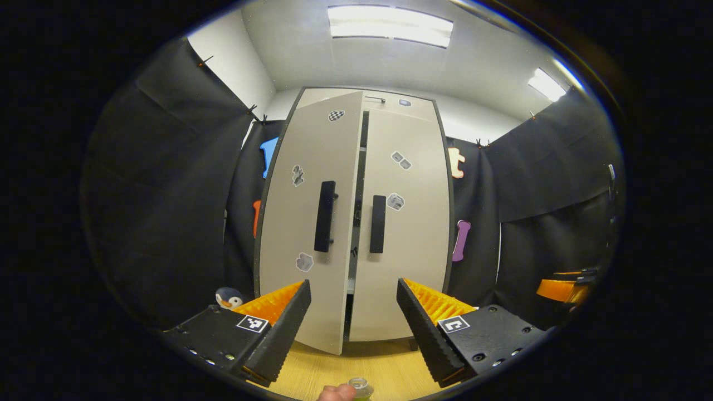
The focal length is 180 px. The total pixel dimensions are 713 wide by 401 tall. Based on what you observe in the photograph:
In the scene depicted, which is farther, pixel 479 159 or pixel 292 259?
pixel 479 159

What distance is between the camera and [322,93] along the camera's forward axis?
544 mm

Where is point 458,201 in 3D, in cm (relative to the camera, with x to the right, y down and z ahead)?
(59.7, -0.8, 91.2)

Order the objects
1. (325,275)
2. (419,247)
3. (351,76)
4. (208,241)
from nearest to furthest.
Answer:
(325,275)
(419,247)
(208,241)
(351,76)

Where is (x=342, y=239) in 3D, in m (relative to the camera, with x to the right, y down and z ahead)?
(-0.025, 0.081, 0.337)

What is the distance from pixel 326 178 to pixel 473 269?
1.002 m

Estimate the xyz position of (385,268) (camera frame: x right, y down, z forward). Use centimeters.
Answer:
(6.9, 17.3, 38.4)

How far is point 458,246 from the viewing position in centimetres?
84.5

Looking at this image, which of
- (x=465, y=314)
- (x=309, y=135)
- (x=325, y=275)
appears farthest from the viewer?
(x=309, y=135)

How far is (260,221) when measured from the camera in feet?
1.383

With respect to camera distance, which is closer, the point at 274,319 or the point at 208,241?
the point at 274,319

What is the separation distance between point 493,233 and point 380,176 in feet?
3.106

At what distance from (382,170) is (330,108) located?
267mm

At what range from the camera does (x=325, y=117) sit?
0.451 m

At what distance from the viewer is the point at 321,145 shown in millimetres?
420

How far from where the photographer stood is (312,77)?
166.5 cm

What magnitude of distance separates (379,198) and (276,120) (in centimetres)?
119.0

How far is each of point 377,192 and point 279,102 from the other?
2.236 m

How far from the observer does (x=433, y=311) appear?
8.4 cm

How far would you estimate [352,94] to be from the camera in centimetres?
44.1

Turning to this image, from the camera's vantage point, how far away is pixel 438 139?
1.547 ft

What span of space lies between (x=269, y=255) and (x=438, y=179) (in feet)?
1.624

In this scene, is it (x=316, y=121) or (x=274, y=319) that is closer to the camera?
(x=274, y=319)
